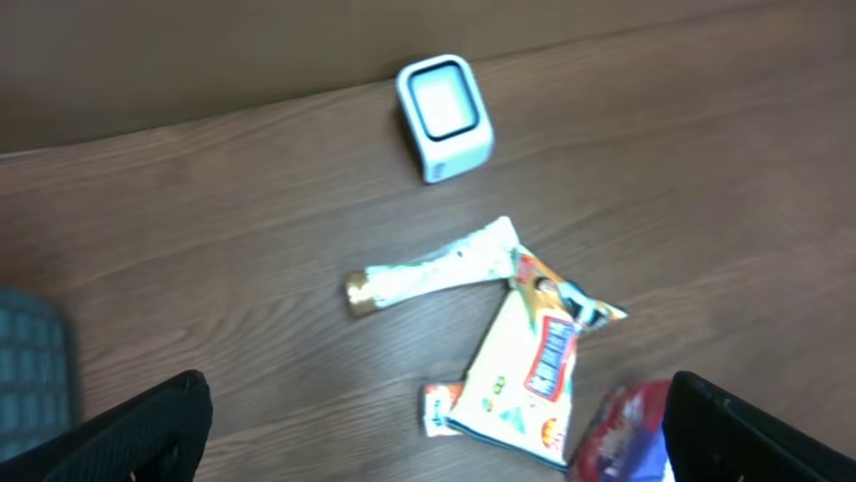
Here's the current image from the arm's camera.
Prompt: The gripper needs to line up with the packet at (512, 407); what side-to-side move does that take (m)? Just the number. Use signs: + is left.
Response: -0.085

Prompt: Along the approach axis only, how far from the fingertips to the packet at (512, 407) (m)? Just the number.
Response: 0.251

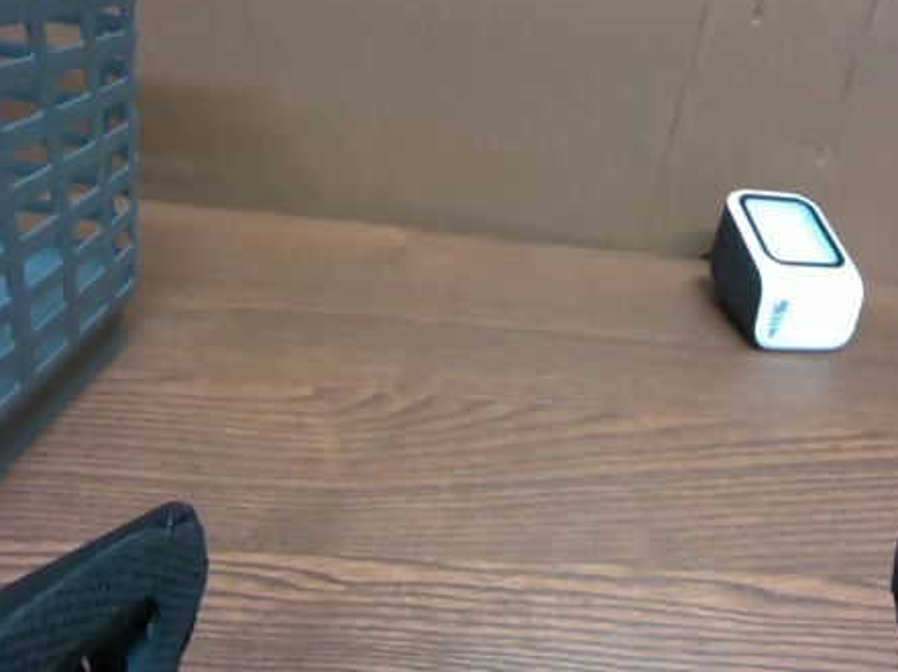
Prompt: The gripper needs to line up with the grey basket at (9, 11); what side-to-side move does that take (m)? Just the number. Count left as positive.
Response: 0.192

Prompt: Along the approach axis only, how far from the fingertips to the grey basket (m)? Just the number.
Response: 0.189

